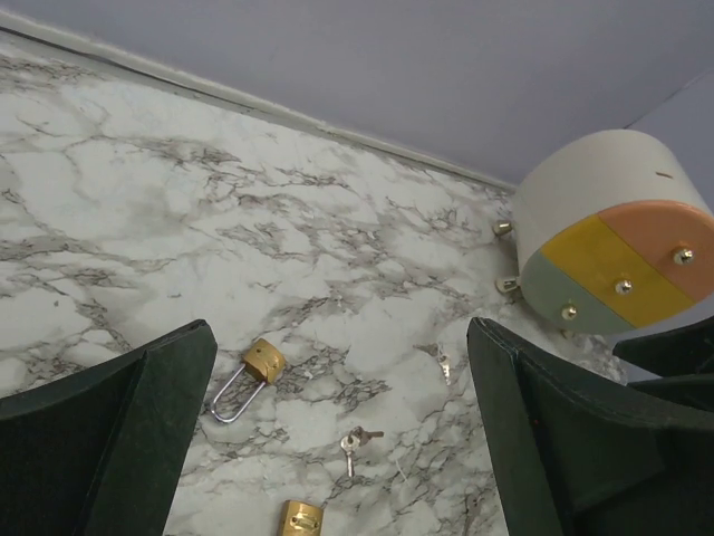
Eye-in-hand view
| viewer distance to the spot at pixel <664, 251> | 20.4 inches. |
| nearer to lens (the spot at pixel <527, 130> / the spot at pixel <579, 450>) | The spot at pixel <579, 450>. |
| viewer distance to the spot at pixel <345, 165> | 22.1 inches. |
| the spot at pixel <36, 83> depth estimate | 14.1 inches. |
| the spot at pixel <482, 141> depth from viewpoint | 29.1 inches. |
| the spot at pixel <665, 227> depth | 19.5 inches. |
